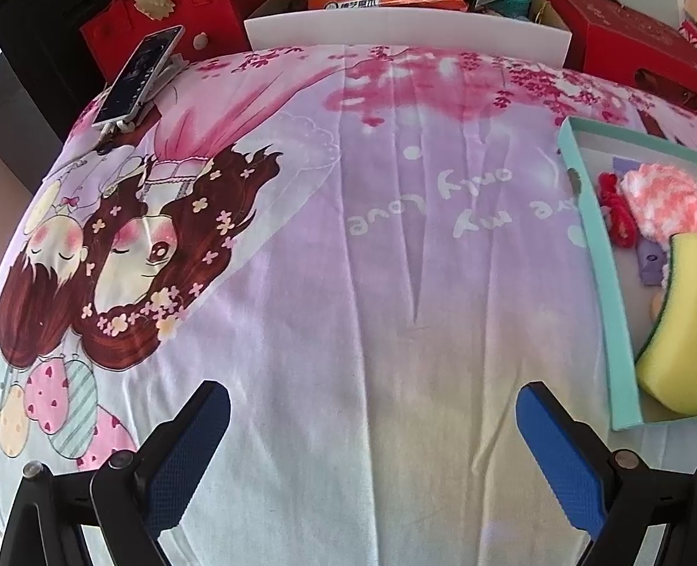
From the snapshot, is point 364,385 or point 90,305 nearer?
point 364,385

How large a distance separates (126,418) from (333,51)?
15.61 inches

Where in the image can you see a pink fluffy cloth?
(667, 199)

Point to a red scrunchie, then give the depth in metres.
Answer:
(617, 210), 0.184 metres

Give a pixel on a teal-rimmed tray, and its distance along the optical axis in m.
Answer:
(587, 210), 0.198 m

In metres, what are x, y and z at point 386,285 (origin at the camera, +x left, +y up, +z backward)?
(-0.022, -0.002, -0.205)

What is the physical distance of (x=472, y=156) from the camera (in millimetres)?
246

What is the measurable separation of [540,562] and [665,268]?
190mm

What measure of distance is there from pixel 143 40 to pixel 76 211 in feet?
0.937

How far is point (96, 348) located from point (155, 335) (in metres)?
0.060

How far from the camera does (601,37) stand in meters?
0.302

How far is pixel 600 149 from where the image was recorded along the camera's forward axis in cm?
23.5

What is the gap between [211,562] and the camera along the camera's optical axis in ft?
0.465

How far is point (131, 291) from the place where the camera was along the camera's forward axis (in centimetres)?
22.6

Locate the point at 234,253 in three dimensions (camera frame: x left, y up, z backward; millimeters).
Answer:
(75, 19, -227)

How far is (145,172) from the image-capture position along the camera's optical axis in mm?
280

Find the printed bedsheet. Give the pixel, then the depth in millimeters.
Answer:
(315,263), 215 millimeters

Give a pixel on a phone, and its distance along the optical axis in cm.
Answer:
[140,72], 32.6 cm

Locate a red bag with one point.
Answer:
(157, 2)

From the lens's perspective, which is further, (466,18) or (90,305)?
(466,18)

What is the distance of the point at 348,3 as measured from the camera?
14.40 inches

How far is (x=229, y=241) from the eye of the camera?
0.232 metres

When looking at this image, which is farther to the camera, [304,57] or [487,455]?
[304,57]
